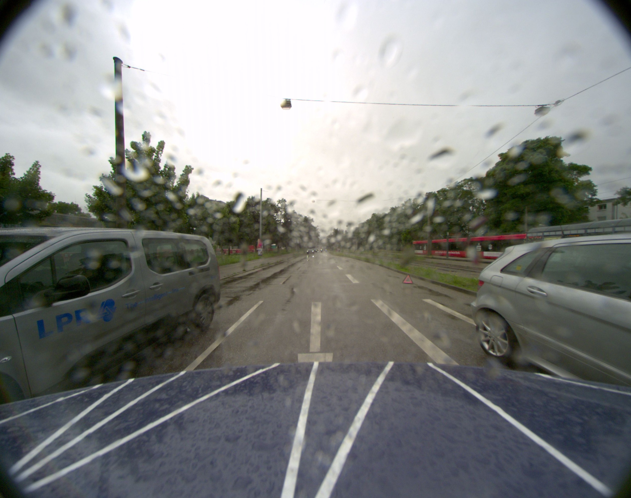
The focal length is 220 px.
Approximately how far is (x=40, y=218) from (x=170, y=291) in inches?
661

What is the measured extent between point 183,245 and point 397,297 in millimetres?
6077

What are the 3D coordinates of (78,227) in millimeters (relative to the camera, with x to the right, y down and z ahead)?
(-32703, -3339, 30488)

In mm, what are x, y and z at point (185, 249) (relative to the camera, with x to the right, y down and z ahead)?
(-2261, -32, 3821)

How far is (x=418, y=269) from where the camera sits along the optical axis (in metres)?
13.6

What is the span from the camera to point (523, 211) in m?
36.2

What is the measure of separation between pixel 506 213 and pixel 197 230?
4648 centimetres

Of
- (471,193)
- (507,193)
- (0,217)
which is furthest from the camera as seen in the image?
(471,193)

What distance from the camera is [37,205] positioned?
11.6 m

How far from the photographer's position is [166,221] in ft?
41.9

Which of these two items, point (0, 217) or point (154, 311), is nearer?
point (154, 311)

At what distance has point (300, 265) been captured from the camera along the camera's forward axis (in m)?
20.9

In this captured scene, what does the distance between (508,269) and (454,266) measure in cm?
2198

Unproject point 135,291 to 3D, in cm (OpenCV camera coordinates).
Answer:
(-219, 49, 267)

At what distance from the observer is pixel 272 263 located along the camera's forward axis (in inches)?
910

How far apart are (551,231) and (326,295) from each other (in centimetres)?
1937

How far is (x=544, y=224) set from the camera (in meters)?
34.6

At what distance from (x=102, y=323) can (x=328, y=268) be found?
15.6 m

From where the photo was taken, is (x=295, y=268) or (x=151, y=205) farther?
(x=295, y=268)

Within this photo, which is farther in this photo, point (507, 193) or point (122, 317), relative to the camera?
point (507, 193)

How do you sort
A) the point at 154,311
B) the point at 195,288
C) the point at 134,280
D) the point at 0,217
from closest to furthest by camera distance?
the point at 134,280, the point at 154,311, the point at 195,288, the point at 0,217

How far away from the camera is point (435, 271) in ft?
37.2

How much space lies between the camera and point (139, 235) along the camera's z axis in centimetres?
2038
